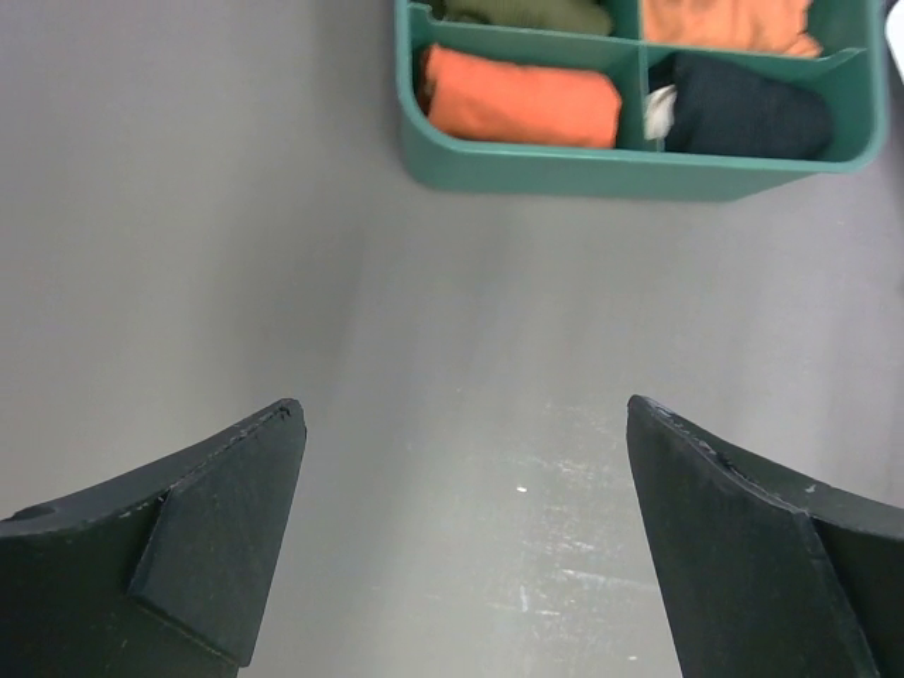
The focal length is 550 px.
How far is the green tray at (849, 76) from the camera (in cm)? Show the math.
Real size ~ 8.1 cm
Edge pixels: (641, 40), (641, 198)
Apparent size = 198 - 40 = 158 px
Distance = focal length * real size / apparent size = 550 * 8.1 / 158 = 28.2 cm
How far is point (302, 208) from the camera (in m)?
0.295
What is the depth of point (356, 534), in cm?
29.2
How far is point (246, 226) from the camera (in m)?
0.289
